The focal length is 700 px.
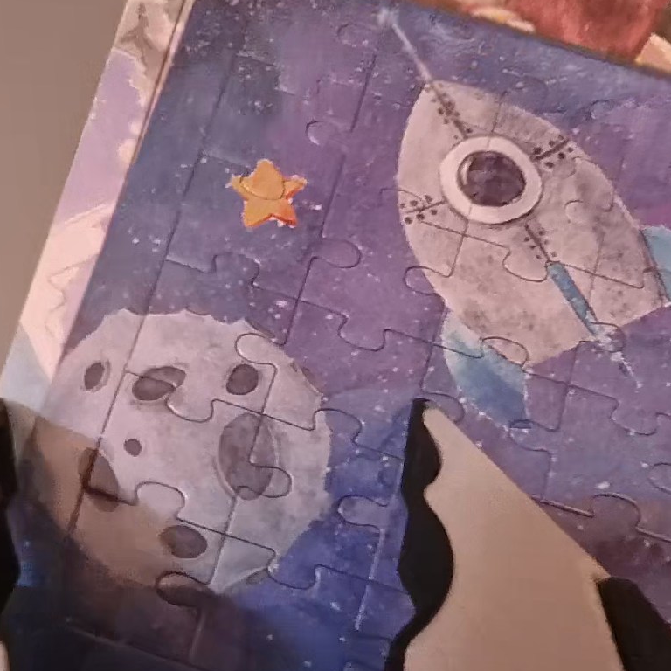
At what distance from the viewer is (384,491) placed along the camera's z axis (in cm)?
15.2

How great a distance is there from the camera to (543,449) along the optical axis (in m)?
0.163

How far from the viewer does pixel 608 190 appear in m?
0.190

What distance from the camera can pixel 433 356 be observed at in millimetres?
166

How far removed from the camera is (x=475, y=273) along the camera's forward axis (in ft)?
0.576
